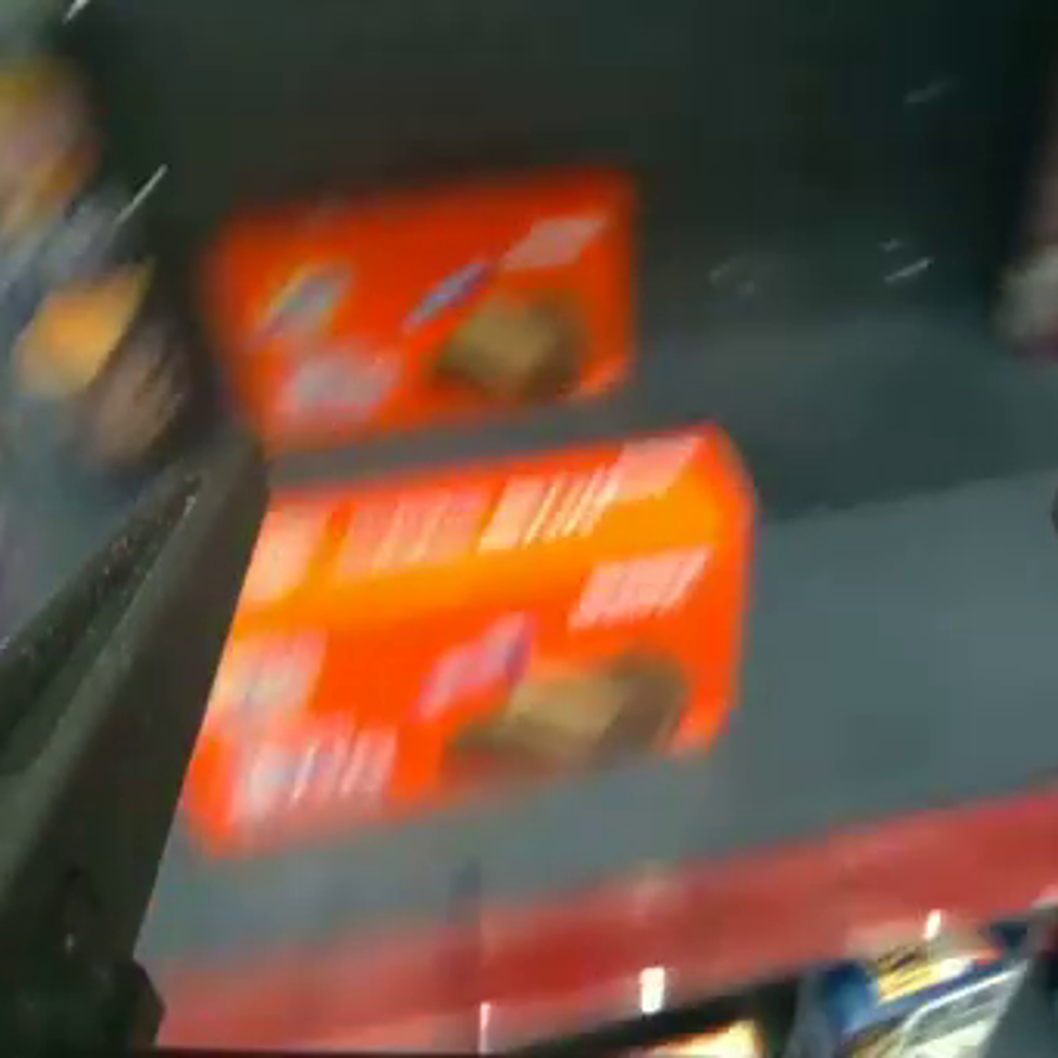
How wide must the gripper open to fit around the orange carton at pixel [411, 308]? Answer: 4.0 in.
How far does the orange carton at pixel [411, 308] extend at its longest? Answer: 7.3 in.
What's the depth to the orange carton at pixel [411, 308]? Answer: 17.5 in.
